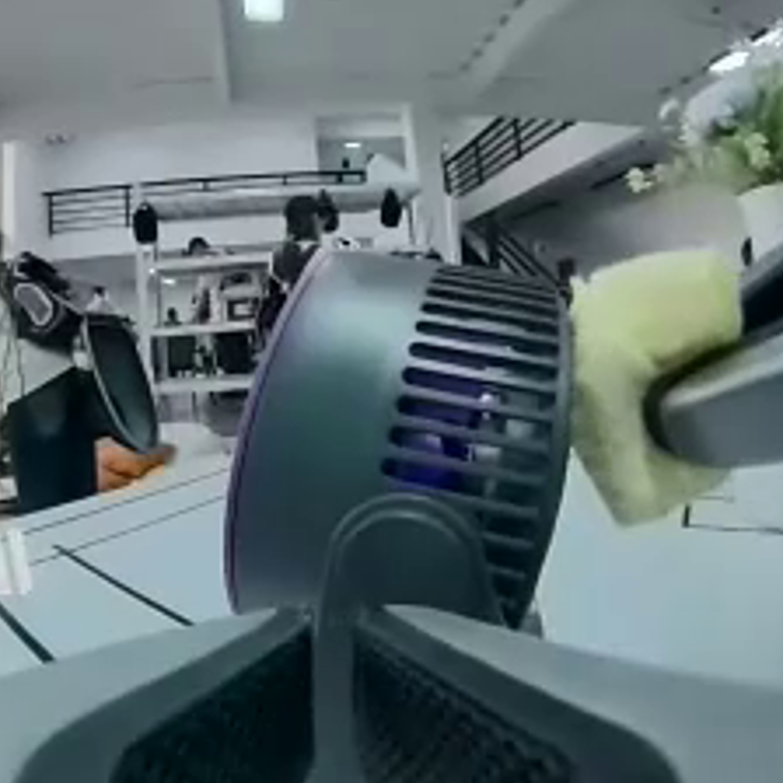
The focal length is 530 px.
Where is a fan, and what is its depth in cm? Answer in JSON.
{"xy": [403, 435], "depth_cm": 13.1}
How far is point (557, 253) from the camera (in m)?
5.188
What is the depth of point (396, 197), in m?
3.293
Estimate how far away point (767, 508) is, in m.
0.306
